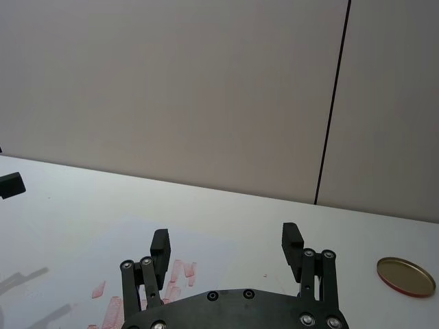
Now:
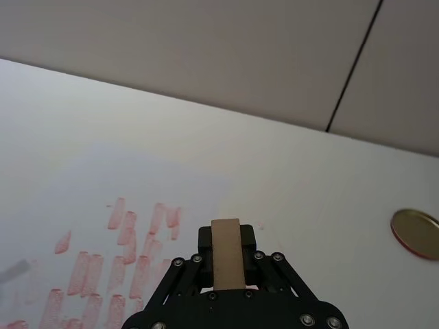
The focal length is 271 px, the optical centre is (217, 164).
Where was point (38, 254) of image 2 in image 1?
[77, 299]
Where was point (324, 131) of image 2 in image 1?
[312, 203]
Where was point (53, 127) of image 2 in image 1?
[90, 207]
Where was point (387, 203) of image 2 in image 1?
[371, 254]
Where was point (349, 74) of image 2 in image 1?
[321, 156]
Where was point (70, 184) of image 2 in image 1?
[104, 248]
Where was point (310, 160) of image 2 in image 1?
[302, 224]
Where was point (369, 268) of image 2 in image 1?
[362, 305]
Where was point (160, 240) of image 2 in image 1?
[179, 287]
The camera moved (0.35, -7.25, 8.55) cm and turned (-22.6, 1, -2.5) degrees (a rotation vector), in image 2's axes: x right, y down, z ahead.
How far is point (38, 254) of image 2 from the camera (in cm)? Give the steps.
Same point in image 1: (77, 299)
Lens distortion: small
Corrected for the turn = (77, 299) rotated by (22.6, -1, 2.5) degrees = (82, 177)
Shift in y = 177 - 254 = -77 px
Pixels from centre = 177 - 164 = 13 px
Depth = (focal length · move down - pixels from centre · move ahead) / shift = (271 · (-7.25) - 13 · 8.55) / (-77) = (-1964.75 - 111.15) / (-77) = -2075.9 / (-77) = 27.0 cm
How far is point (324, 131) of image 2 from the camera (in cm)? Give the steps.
Same point in image 1: (312, 203)
Lens distortion: small
Corrected for the turn = (312, 203) rotated by (22.6, -1, 2.5) degrees = (309, 99)
Shift in y = 99 - 131 = -32 px
Pixels from centre = 99 - 164 = -65 px
Depth = (focal length · move down - pixels from centre · move ahead) / shift = (271 · (-7.25) - (-65) · 8.55) / (-32) = (-1964.75 - (-555.75)) / (-32) = -1409 / (-32) = 44.0 cm
